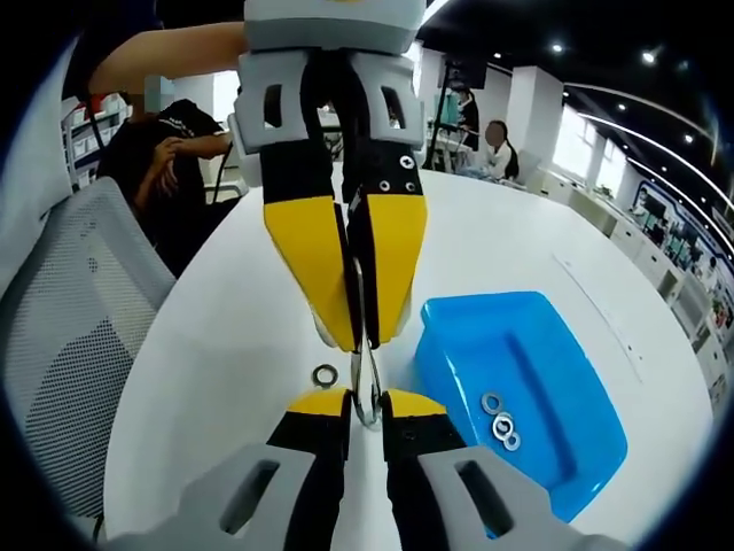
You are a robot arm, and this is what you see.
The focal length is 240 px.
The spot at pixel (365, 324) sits 3.0 inches from the camera.
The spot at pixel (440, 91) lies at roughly 55.1 inches from the camera.
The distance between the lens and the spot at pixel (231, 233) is 11.9 inches.
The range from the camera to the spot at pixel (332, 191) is 2.7 inches.
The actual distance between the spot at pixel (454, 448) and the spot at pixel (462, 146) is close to 93.7 inches.
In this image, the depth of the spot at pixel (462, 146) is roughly 73.8 inches.
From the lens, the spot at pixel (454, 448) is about 2.3 inches away.
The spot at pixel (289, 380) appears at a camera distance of 6.1 inches.
